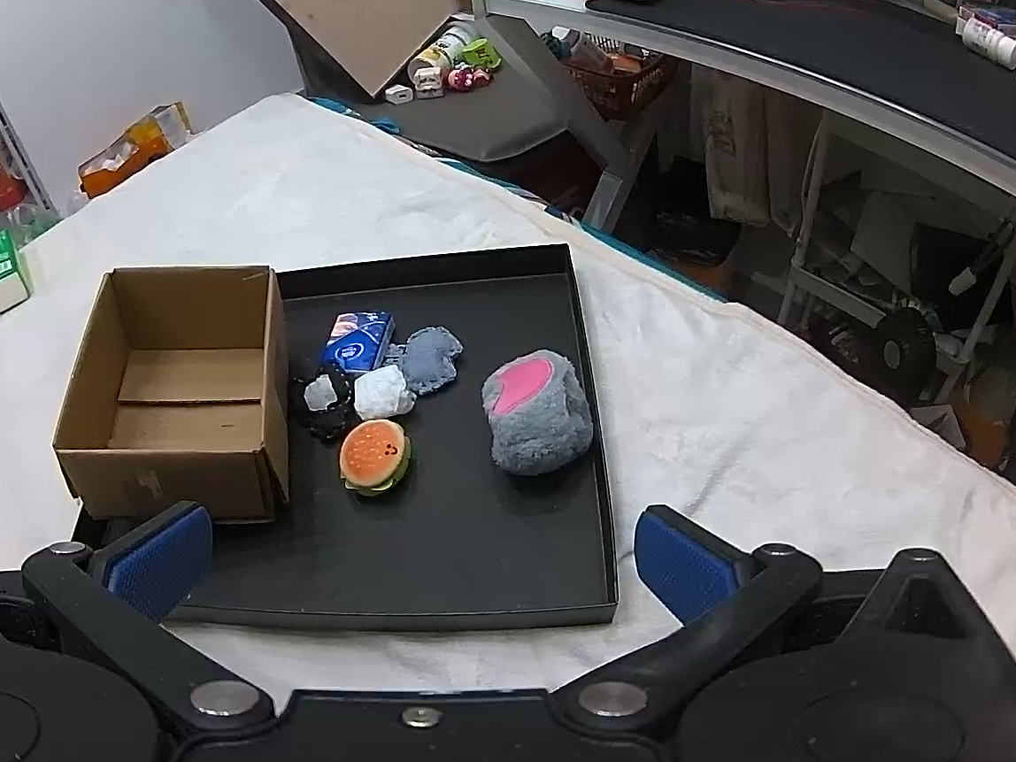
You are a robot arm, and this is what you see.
Q1. Does the right side of the frame lie nearer to the cloth at (758, 404) than the left side does?
A1. Yes.

Q2. Where would the cloth at (758, 404) land, top or bottom, once the image is given a quarter-turn counterclockwise?
A2. Top.

